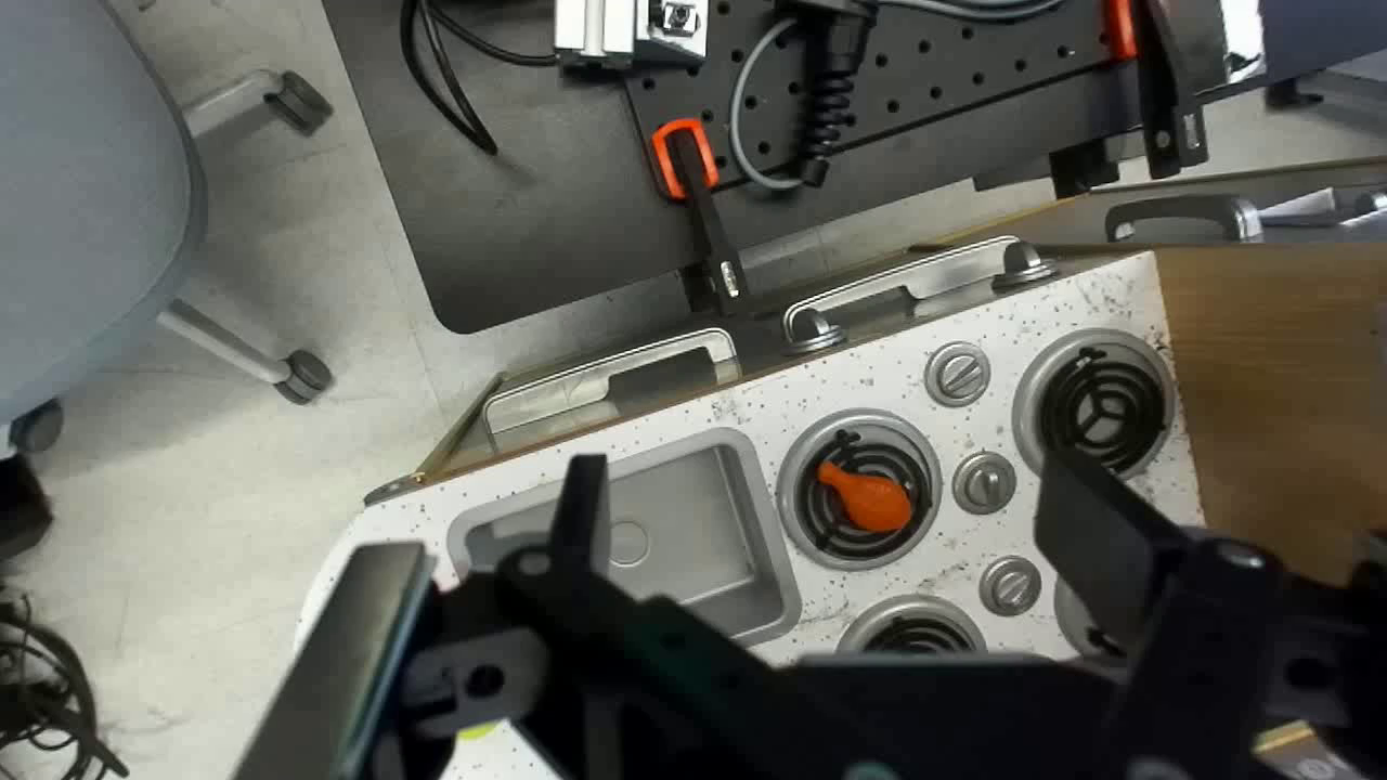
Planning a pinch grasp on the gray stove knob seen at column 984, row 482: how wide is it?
52 mm

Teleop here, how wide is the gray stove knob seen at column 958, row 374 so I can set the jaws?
51 mm

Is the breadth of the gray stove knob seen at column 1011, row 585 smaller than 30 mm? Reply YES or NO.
NO

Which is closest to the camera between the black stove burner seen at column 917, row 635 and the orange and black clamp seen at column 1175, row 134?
The orange and black clamp

